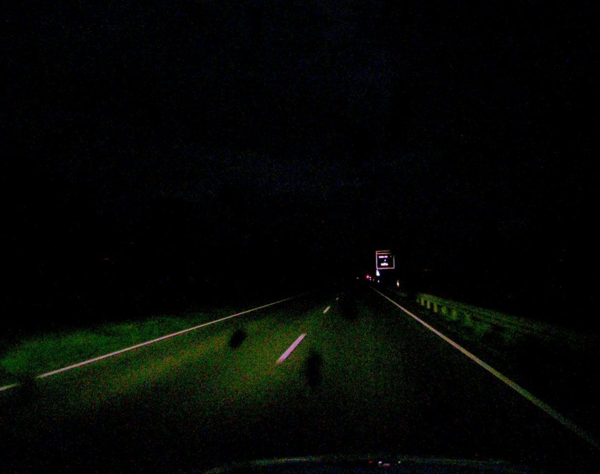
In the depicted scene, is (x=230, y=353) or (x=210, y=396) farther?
(x=230, y=353)

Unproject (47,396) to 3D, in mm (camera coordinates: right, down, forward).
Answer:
(-3327, 2094, 6571)

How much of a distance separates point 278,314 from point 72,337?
9094 mm

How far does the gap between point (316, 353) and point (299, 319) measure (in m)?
7.78

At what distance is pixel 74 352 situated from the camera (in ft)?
32.2

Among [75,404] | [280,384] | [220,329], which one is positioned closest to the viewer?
[75,404]

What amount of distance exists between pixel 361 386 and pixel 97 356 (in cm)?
565

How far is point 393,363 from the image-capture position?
26.2 ft

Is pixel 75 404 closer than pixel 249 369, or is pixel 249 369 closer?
pixel 75 404

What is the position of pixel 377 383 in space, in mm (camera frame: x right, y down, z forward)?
(1107, 2069, 6632)

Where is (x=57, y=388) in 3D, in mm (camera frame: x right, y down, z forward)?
(-3363, 2098, 6899)

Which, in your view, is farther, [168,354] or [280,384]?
[168,354]

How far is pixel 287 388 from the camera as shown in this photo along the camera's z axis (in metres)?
6.63

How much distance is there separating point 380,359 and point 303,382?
2.28m

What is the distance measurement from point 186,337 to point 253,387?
240 inches

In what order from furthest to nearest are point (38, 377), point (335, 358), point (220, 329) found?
1. point (220, 329)
2. point (335, 358)
3. point (38, 377)

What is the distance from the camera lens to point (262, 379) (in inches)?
279

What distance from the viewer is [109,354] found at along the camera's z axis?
9929mm

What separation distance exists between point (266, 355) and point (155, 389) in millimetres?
2950

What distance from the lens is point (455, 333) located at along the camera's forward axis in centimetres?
1221

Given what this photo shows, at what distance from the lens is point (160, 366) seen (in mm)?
8324

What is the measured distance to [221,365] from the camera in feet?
27.6

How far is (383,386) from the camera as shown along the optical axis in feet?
20.8
